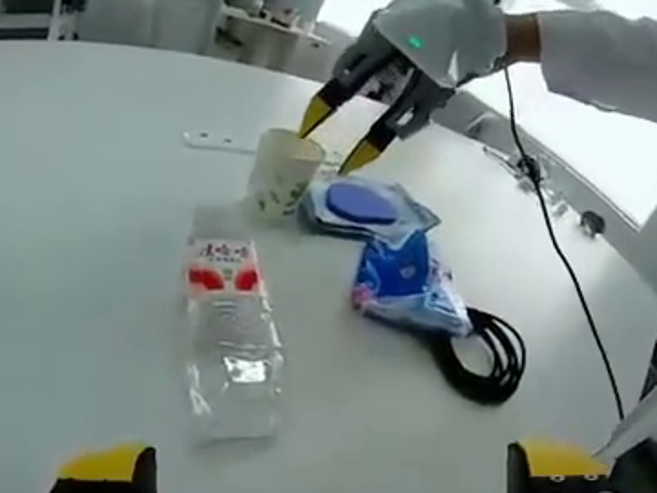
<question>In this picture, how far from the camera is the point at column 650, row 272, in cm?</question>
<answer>The depth is 167 cm.</answer>
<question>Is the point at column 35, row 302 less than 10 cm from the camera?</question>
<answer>no</answer>
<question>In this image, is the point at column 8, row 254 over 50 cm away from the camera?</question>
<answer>no</answer>
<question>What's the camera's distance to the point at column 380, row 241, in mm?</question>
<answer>Its depth is about 430 mm.</answer>
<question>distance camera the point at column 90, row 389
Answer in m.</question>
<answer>0.18 m from the camera.</answer>
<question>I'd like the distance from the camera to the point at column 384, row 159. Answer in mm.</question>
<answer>Close to 732 mm.</answer>
